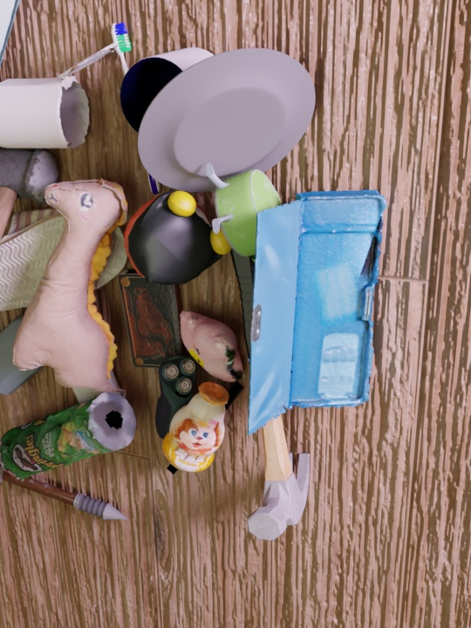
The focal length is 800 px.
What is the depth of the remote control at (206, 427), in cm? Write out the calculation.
Edge pixels: (217, 382), (174, 473)
Real size across the line of sight: about 12.3 cm
Apparent size = sqrt((217 - 174)^2 + (473 - 382)^2) = 101 px
Depth = focal length * real size / apparent size = 800 * 12.3 / 101 = 97.4 cm
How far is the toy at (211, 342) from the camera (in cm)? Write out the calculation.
Edge pixels: (179, 314), (242, 374)
Real size across the line of sight: about 10.0 cm
Apparent size = sqrt((242 - 179)^2 + (374 - 314)^2) = 87 px
Depth = focal length * real size / apparent size = 800 * 10.0 / 87 = 92.0 cm
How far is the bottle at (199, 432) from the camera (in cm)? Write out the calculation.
Edge pixels: (215, 382), (173, 472)
Real size across the line of sight: about 11.4 cm
Apparent size = sqrt((215 - 173)^2 + (472 - 382)^2) = 99 px
Depth = focal length * real size / apparent size = 800 * 11.4 / 99 = 92.1 cm
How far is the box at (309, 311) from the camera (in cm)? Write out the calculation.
Edge pixels: (323, 192), (307, 407)
Real size across the line of sight: about 21.8 cm
Apparent size = sqrt((323 - 307)^2 + (407 - 192)^2) = 216 px
Depth = focal length * real size / apparent size = 800 * 21.8 / 216 = 80.7 cm
